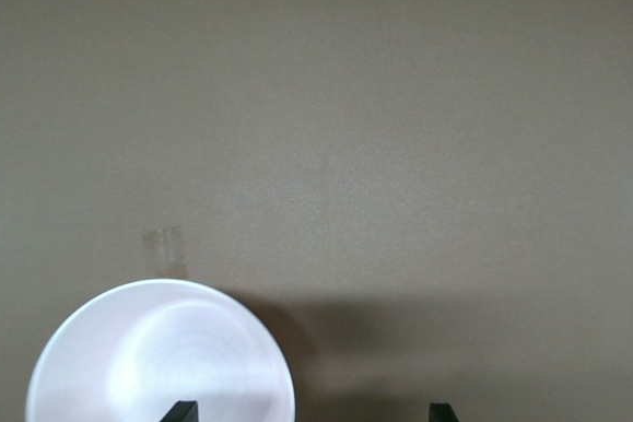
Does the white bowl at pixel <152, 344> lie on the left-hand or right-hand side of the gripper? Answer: left
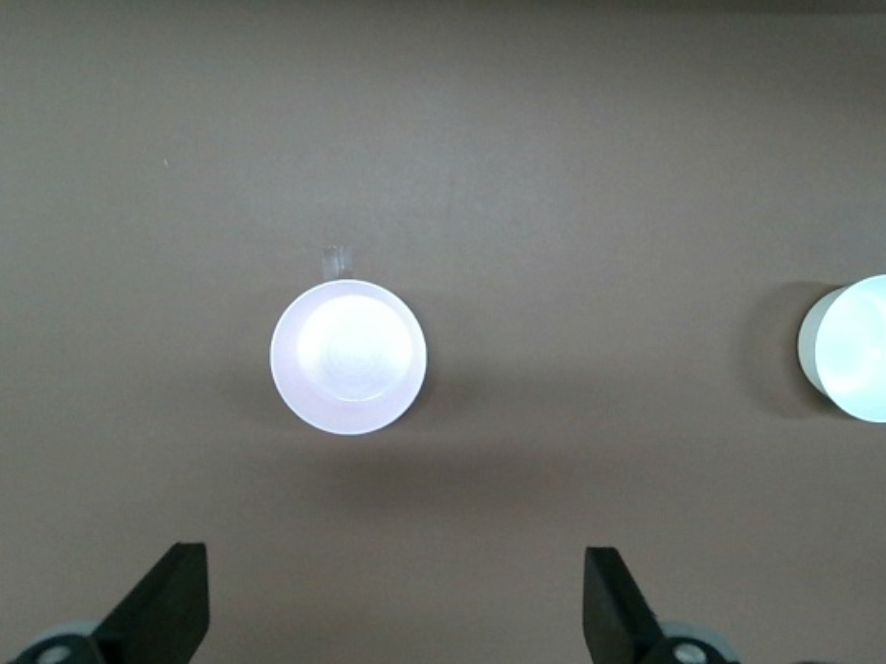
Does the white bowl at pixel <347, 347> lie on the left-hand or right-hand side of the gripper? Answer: left
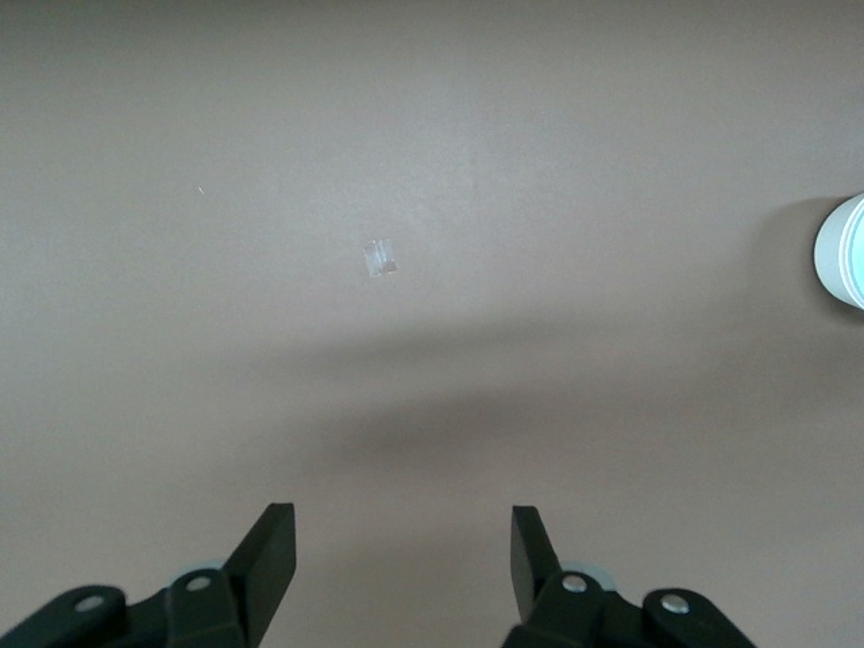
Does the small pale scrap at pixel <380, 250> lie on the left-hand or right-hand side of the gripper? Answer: left
